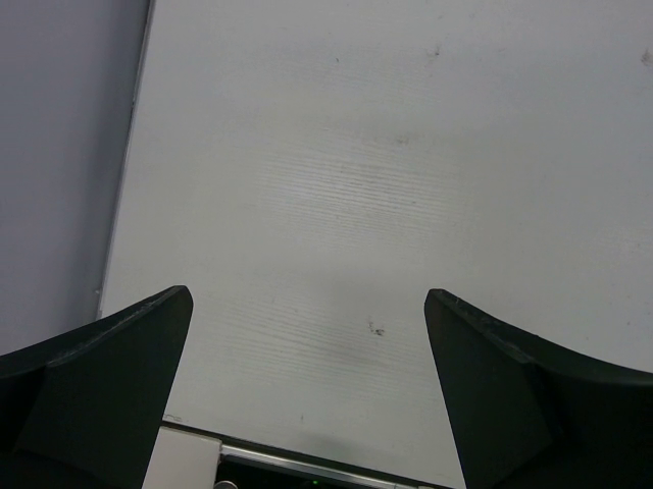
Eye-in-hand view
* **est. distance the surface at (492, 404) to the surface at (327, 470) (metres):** 0.360
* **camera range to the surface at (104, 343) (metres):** 0.092
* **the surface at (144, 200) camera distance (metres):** 0.410
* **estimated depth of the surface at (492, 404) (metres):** 0.092
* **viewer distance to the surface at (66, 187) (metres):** 0.395
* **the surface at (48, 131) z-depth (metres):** 0.359
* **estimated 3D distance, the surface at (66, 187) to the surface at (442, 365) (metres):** 0.409
